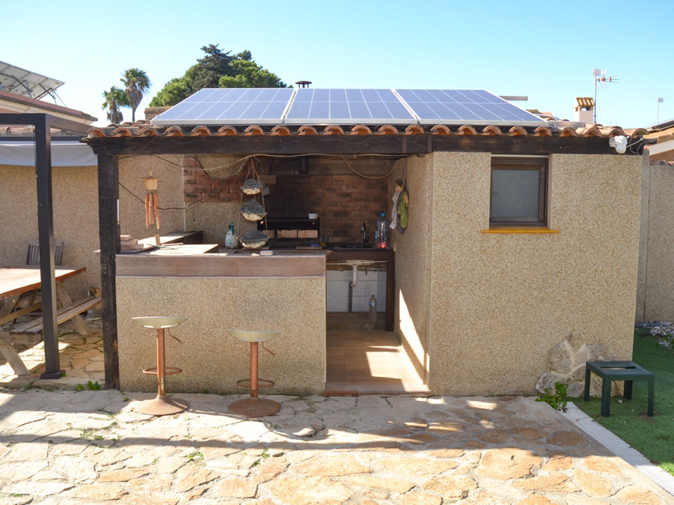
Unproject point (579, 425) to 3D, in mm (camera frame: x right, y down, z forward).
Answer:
(2670, 1914, 6066)

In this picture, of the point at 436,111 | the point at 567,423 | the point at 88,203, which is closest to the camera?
the point at 567,423

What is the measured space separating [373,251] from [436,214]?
333 cm

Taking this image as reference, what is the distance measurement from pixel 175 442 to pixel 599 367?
4.85 m

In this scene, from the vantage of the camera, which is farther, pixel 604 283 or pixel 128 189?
pixel 128 189

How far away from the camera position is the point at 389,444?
5.55 metres

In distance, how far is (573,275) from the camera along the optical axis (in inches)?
269

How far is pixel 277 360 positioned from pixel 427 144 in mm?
3207

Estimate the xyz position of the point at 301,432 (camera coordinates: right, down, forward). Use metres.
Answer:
(-0.38, 1.88, 5.78)

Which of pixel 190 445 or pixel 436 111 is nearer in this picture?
pixel 190 445

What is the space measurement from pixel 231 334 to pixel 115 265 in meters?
1.68

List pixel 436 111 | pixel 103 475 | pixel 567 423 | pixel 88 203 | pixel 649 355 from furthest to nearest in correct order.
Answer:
1. pixel 88 203
2. pixel 649 355
3. pixel 436 111
4. pixel 567 423
5. pixel 103 475

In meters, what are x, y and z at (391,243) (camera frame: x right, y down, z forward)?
(1.02, -0.17, 10.29)

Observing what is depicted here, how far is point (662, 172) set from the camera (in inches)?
395

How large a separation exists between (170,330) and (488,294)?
3970 mm

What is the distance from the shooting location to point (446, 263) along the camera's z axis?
6.75 meters

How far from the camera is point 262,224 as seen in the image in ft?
33.0

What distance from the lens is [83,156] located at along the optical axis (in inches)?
382

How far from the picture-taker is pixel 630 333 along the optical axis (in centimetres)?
691

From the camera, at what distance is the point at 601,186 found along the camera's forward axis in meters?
6.72

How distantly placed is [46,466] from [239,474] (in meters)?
1.75

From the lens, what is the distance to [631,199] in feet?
22.1

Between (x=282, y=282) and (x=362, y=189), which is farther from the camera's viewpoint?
(x=362, y=189)
